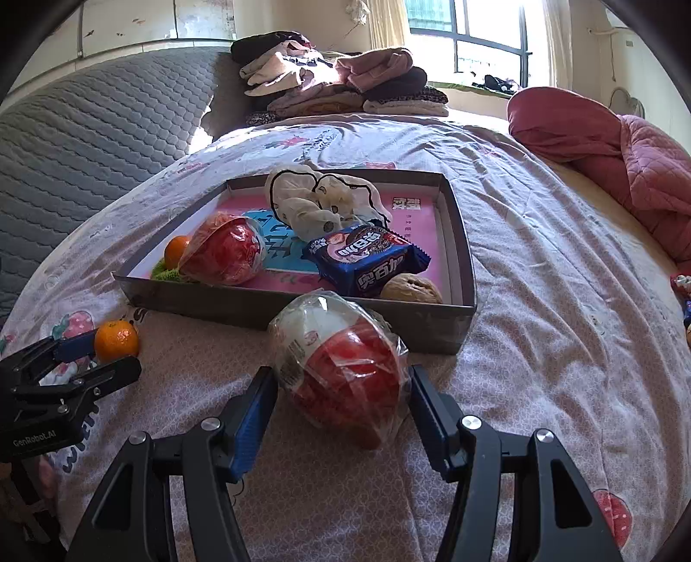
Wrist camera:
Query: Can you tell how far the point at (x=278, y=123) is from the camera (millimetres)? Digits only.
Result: 771
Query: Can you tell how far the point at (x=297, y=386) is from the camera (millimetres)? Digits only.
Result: 96
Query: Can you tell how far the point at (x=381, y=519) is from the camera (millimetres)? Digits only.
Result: 84
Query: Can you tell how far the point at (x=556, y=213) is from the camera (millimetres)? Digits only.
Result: 258
